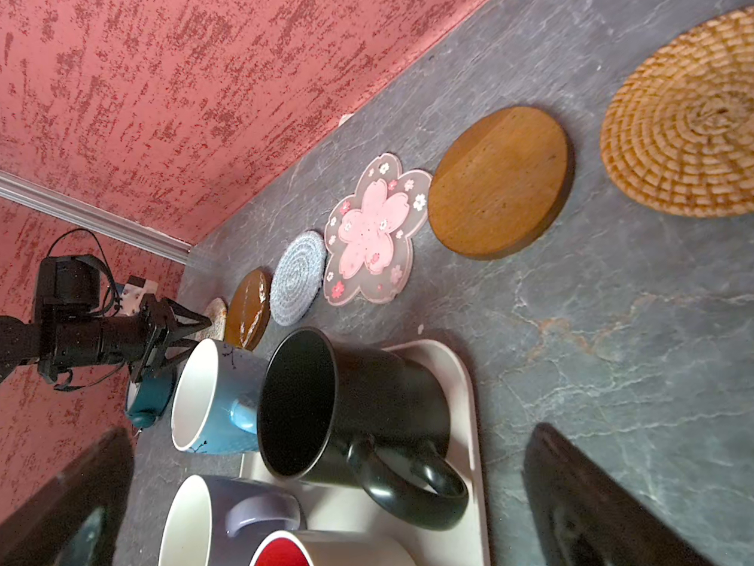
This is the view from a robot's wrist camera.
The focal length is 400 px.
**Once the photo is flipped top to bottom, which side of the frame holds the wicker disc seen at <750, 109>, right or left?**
right

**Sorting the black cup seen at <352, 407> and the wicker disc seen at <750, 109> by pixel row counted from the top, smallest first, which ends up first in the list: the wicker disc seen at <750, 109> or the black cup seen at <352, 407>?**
the wicker disc

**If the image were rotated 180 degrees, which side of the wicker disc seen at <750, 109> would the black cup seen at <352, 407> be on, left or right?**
right

